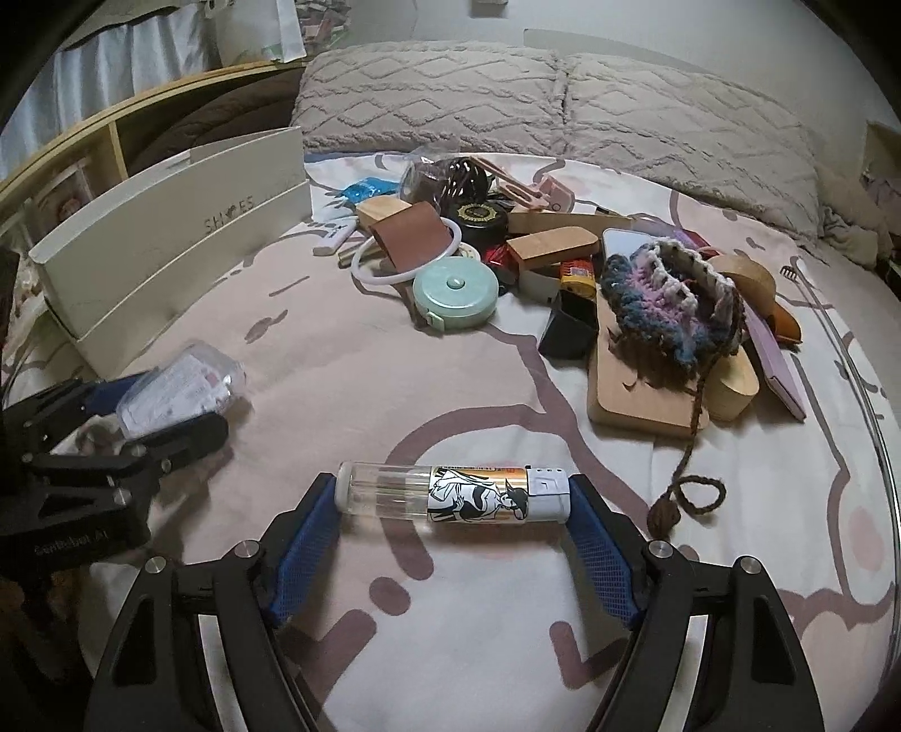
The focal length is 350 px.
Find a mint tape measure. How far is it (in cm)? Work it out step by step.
Position in the image: (454, 299)
Opposite edges: (414, 306), (497, 280)
Apparent size = √((497 − 414)² + (306 − 280)²) = 87 px
Physical size ≈ 5.0 cm
Depth = focal length × physical size ÷ apparent size = 350 × 5.0 ÷ 87 = 20.1 cm
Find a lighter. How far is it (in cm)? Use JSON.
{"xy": [479, 496], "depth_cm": 10.8}
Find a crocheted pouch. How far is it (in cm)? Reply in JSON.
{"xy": [670, 304], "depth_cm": 13.6}
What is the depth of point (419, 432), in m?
0.147
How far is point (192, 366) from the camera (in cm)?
15.6
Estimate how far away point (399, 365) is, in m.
0.175
